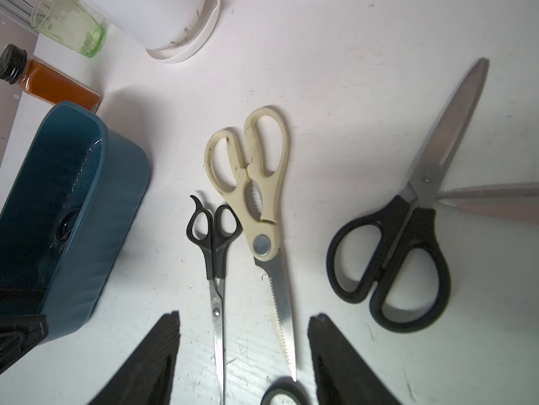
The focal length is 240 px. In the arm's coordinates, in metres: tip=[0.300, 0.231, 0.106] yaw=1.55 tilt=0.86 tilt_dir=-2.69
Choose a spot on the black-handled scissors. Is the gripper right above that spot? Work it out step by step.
Black-handled scissors: at (403, 220)
Going straight down, the gripper lands at: (301, 297)
Gap right in the image ≈ 0.070 m
Gap up in the image ≈ 0.048 m
Image right, in the arm's axes = (cos(yaw), sin(yaw)) = (cos(1.55), sin(1.55)) = (0.021, 1.000)
Image up, in the arm's axes = (-sin(yaw), cos(yaw)) = (-1.000, 0.021)
Move = gap right · image right + gap up · image up = 0.070 · (0.021, 1.000) + 0.048 · (-1.000, 0.021) = (-0.047, 0.071) m
Target = tip + move = (0.300, 0.231) + (-0.047, 0.071) = (0.253, 0.302) m
Distance to move = √((-0.047)² + 0.071²) = 0.085 m
Lined up (within 0.02 m)? 0.085 ≥ 0.02, so no
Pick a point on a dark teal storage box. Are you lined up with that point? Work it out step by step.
Dark teal storage box: at (79, 186)
Going straight down, the gripper lands at: (301, 297)
Gap right in the image ≈ -0.282 m
Gap up in the image ≈ 0.111 m
Image right, in the arm's axes = (cos(yaw), sin(yaw)) = (cos(1.55), sin(1.55)) = (0.021, 1.000)
Image up, in the arm's axes = (-sin(yaw), cos(yaw)) = (-1.000, 0.021)
Move = gap right · image right + gap up · image up = -0.282 · (0.021, 1.000) + 0.111 · (-1.000, 0.021) = (-0.117, -0.280) m
Target = tip + move = (0.300, 0.231) + (-0.117, -0.280) = (0.183, -0.049) m
Distance to move = √((-0.117)² + (-0.280)²) = 0.303 m
Lined up (within 0.02 m)? 0.303 ≥ 0.02, so no
